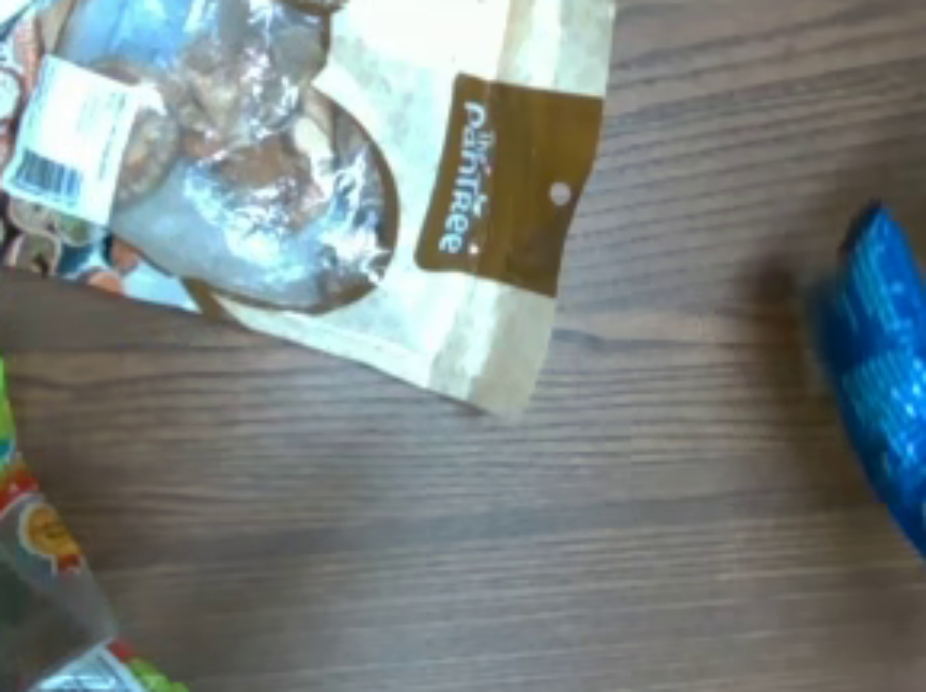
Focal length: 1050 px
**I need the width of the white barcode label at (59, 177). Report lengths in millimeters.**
34 millimeters

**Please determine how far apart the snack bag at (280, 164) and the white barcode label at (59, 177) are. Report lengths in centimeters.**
7.3 centimeters

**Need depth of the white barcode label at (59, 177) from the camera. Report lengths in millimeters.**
343 millimeters

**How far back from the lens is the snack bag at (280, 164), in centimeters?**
35.5 centimeters

